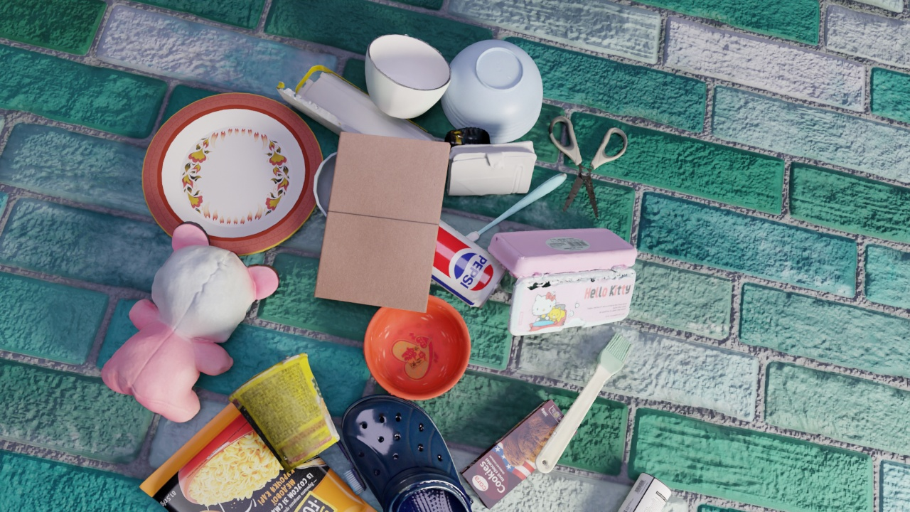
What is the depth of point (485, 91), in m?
0.868
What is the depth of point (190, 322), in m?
0.729
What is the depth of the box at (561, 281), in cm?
83.0
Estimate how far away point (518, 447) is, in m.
0.779
